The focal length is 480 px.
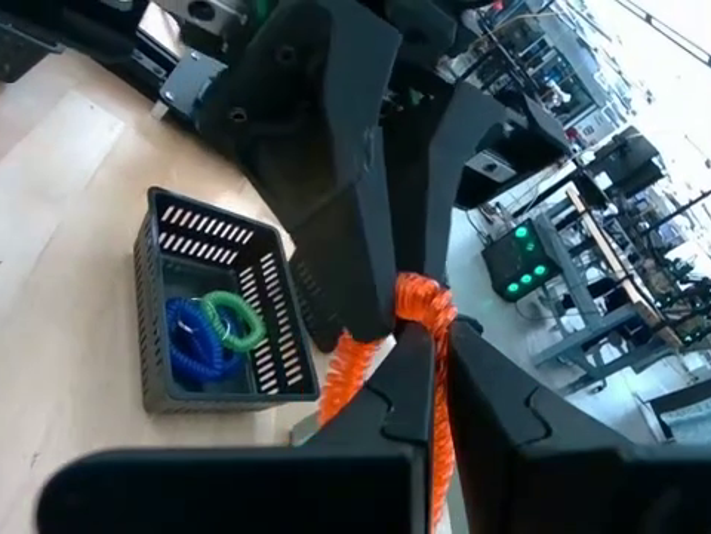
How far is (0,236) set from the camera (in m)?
0.307

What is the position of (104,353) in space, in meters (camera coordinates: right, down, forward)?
(-0.154, 0.053, 0.309)

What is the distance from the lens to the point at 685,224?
11.308 ft

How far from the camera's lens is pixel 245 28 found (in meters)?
0.129

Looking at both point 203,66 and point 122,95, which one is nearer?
point 122,95

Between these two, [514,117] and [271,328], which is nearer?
[514,117]

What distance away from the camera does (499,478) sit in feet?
0.212

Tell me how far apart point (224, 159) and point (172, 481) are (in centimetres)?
51.4

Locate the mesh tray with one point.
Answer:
[217,330]

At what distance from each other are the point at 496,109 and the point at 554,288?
385.3 cm

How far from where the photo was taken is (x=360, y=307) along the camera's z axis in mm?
116

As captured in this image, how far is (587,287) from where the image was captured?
325.0 cm

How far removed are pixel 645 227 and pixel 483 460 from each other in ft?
12.973

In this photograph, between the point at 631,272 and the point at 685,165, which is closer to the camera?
the point at 631,272

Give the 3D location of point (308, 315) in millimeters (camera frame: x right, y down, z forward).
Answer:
(-42, 44, 447)

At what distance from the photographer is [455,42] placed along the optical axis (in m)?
0.158

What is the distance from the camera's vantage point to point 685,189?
352.0 centimetres

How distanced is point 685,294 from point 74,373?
379.5 cm
